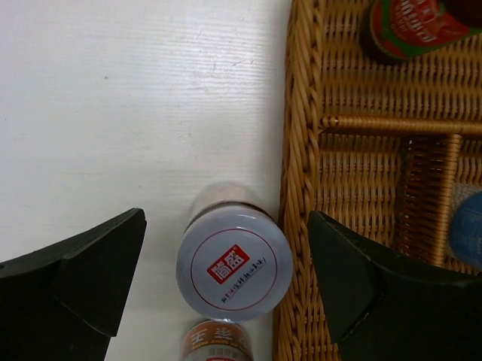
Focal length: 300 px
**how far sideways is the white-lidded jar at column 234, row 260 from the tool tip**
Right: 0.5 cm

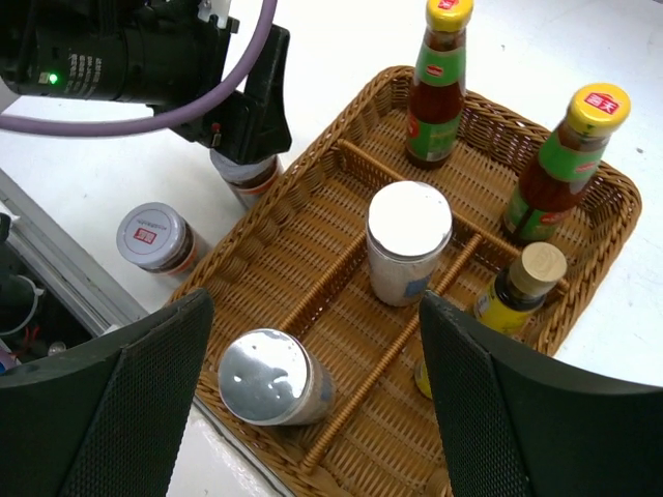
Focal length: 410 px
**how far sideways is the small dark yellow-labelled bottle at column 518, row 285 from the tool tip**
Right: 13.1 cm

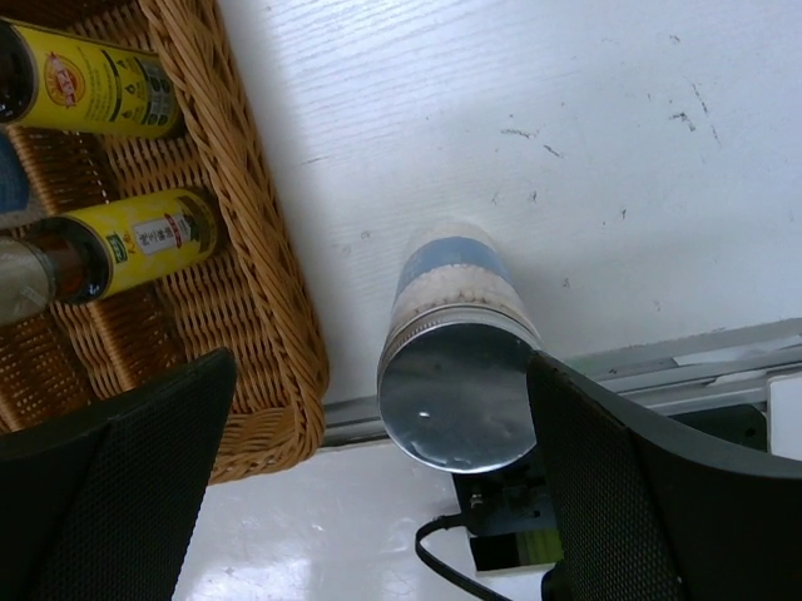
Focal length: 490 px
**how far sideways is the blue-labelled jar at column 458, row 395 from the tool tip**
Right: 2.5 cm

